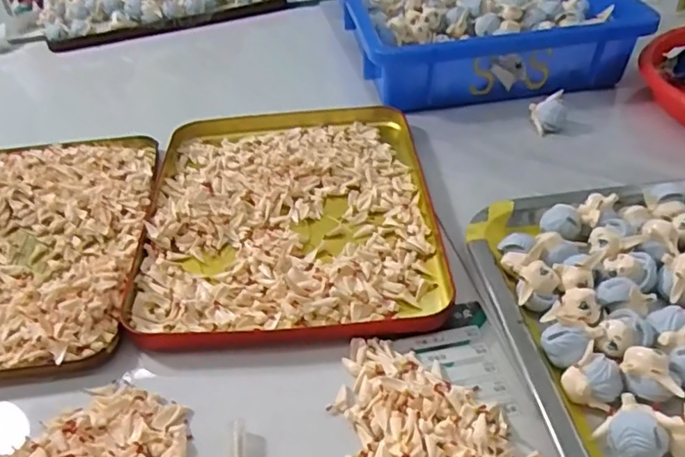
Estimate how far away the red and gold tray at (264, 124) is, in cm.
41.5
